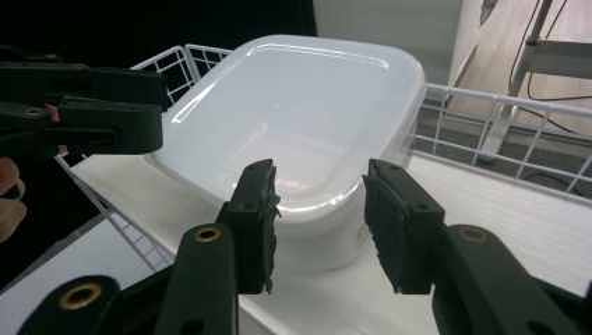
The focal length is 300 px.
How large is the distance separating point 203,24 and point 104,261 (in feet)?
3.37

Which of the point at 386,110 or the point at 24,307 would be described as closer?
the point at 386,110

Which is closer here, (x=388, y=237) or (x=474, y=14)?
(x=388, y=237)

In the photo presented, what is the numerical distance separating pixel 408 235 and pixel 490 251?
0.053 feet

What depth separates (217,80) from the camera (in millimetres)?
195

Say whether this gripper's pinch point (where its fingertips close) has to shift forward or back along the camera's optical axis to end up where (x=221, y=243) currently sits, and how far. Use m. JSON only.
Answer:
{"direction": "back", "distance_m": 0.049}

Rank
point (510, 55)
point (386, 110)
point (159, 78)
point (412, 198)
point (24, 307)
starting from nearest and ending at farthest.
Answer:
point (412, 198) < point (386, 110) < point (159, 78) < point (24, 307) < point (510, 55)

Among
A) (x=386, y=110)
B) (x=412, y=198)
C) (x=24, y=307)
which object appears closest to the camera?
(x=412, y=198)

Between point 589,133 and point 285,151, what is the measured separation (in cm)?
187.7

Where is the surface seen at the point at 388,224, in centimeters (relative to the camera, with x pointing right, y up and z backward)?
(2.4, -1.5, -8.0)

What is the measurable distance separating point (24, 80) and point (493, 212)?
0.26 meters

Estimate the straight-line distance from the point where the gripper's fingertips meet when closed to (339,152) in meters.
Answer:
0.03

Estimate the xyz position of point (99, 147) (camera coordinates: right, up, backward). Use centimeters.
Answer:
(-8.7, 0.9, -13.5)

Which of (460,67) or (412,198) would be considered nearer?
(412,198)

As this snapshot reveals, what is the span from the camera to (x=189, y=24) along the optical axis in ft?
3.75

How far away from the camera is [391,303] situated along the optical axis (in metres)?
0.14

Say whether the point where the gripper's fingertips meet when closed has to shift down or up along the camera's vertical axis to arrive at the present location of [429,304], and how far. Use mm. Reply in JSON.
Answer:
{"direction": "down", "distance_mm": 57}

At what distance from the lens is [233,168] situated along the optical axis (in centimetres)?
15.4

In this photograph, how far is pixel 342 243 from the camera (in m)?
0.14

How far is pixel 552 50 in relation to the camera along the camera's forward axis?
3.908 feet

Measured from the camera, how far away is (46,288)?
416 millimetres

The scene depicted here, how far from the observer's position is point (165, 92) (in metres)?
0.18

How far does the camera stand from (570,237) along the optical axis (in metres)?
0.15

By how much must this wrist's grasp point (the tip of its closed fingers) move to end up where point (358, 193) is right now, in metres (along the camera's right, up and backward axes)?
(0.014, -0.003, 0.000)

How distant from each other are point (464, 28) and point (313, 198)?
1671 mm

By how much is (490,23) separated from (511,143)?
4.798ft

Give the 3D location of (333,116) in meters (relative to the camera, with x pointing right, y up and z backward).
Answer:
(0.020, 0.027, -0.160)
